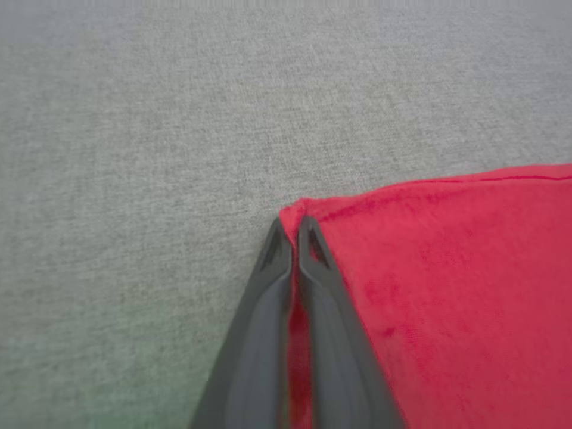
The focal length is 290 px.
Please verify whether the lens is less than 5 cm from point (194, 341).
No
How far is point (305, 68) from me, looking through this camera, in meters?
0.142 m
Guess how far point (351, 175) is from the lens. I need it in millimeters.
115 mm
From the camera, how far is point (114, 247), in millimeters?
101 mm
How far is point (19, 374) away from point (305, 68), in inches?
6.2 in
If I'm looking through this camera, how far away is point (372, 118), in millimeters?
128 mm
